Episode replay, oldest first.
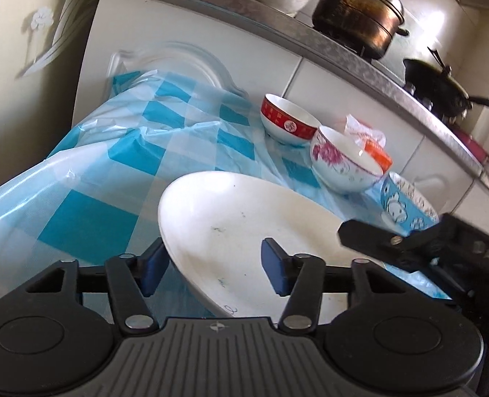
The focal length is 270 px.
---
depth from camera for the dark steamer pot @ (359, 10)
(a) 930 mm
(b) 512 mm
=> b
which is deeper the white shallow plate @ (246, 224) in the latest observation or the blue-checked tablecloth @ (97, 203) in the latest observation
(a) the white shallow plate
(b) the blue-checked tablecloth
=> a
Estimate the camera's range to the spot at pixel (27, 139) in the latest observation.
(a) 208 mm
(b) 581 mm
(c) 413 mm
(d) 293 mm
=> c
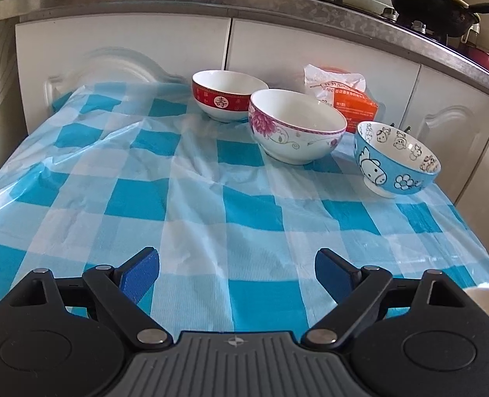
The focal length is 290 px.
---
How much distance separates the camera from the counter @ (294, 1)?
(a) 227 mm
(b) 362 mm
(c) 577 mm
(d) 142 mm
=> b
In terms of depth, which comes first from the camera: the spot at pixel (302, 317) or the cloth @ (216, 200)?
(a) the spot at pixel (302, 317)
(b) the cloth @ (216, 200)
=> a
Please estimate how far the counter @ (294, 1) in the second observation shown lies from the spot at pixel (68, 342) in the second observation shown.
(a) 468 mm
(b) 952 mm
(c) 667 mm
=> a
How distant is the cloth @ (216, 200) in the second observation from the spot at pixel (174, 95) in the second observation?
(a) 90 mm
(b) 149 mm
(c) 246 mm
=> c
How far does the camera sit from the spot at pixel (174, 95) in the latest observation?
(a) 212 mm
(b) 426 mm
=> b
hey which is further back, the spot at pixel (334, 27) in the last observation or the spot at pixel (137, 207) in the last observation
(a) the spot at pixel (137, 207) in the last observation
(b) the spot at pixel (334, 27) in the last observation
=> b
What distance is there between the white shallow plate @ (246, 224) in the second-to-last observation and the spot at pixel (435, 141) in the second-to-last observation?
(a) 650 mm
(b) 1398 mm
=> a
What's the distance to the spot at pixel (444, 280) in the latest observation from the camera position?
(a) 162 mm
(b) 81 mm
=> b
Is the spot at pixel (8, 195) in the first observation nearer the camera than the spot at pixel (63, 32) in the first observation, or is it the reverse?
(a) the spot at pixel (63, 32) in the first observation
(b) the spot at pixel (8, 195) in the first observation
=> b
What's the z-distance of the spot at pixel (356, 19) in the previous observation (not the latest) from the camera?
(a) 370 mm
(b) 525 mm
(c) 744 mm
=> b
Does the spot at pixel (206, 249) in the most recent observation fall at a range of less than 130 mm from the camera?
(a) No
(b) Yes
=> a
